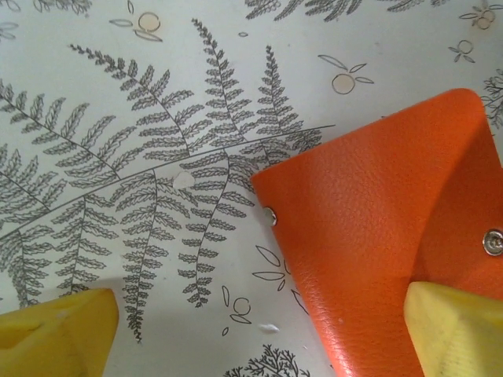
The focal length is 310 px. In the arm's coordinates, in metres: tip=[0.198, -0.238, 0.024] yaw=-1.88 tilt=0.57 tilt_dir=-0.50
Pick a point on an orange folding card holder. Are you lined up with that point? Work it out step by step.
Orange folding card holder: pixel (390, 206)
Where the gripper would land: (255, 292)
Offset right in the picture ≈ 0.040 m
Offset up in the picture ≈ 0.029 m
Picture right, in the arm's axes = (cos(yaw), sin(yaw)) = (cos(-1.88), sin(-1.88)) = (-0.304, -0.953)
Picture up, in the arm's axes = (-sin(yaw), cos(yaw)) = (0.953, -0.304)
Move = offset right * picture right + offset up * picture up = 0.040 * (-0.304, -0.953) + 0.029 * (0.953, -0.304) = (0.015, -0.047) m
Target = tip + move = (0.198, -0.238) + (0.015, -0.047) = (0.213, -0.285) m
Length of the move = sqrt(0.015^2 + (-0.047)^2) = 0.049 m
Lined up (within 0.02 m)? 0.049 >= 0.02, so no
